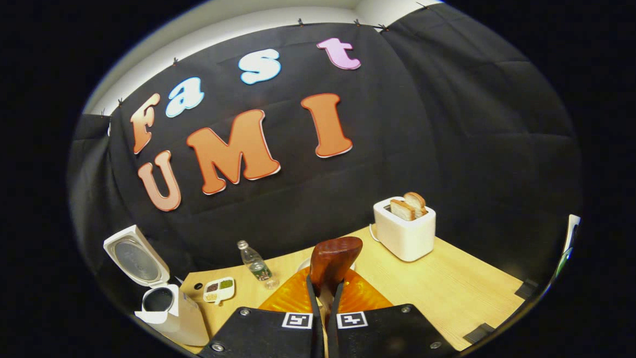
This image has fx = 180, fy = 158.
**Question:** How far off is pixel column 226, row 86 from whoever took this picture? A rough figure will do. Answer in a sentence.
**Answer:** Measured from the camera, pixel column 226, row 86 is 0.60 m away.

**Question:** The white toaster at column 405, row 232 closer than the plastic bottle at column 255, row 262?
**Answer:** Yes

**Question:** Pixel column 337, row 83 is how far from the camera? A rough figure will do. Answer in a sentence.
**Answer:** The image puts pixel column 337, row 83 at a depth of 0.67 m.

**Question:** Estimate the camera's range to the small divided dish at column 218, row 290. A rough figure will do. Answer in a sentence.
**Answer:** The small divided dish at column 218, row 290 appears at a camera distance of 0.47 m.

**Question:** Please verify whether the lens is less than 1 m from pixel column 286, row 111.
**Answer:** Yes

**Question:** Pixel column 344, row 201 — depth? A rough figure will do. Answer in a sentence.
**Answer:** The camera sees pixel column 344, row 201 at a depth of 0.76 m.

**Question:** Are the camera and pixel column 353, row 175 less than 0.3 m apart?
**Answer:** No

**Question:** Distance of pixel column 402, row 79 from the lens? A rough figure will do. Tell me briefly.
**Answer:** The scene depth at pixel column 402, row 79 is 0.70 m.

